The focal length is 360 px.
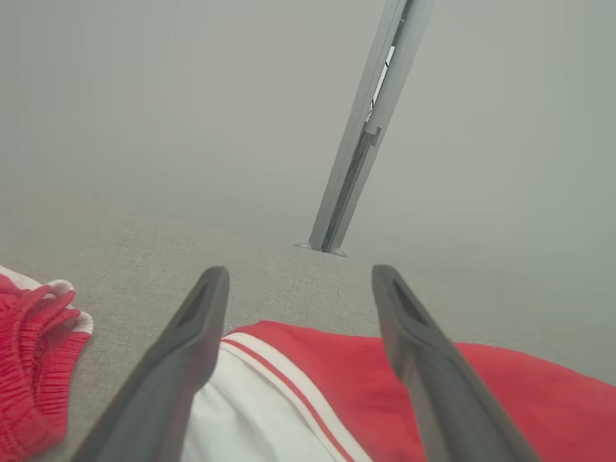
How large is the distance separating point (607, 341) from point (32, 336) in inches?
24.95

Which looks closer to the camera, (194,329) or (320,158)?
(194,329)

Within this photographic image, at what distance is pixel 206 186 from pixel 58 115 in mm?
275

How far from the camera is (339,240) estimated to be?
76.5 cm

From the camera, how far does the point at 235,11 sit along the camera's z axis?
582 mm

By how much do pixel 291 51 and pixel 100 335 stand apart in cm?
53.3

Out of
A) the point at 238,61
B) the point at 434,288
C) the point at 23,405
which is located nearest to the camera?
the point at 23,405

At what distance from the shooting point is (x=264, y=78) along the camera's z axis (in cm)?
62.5

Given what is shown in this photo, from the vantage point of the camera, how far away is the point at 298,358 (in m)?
0.209

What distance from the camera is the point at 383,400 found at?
211 mm

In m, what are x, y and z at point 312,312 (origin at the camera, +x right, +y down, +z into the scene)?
(0.005, 0.074, 0.326)

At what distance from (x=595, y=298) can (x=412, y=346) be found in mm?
1014

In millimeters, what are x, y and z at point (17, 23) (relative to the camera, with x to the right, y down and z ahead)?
(-456, -328, 565)

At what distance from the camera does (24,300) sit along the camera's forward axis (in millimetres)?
209

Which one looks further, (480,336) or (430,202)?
(430,202)

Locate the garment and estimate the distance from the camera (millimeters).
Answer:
[573,428], 223 millimeters

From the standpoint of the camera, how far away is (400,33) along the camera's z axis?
61.7 centimetres

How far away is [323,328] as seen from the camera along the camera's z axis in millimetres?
305
